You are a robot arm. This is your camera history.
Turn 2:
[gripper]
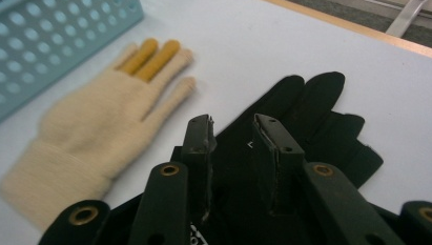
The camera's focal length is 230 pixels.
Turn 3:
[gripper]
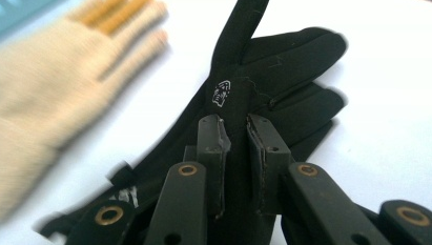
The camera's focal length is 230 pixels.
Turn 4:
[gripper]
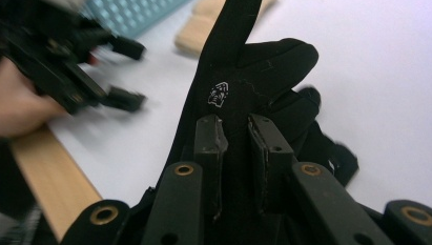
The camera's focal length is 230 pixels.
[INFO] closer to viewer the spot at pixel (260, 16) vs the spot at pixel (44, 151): The spot at pixel (44, 151)
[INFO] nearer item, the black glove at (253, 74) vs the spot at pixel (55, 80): The black glove at (253, 74)
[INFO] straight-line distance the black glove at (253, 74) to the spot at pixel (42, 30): 19 cm
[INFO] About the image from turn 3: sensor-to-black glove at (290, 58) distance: 14 cm
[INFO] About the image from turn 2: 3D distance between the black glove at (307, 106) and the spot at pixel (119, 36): 23 cm
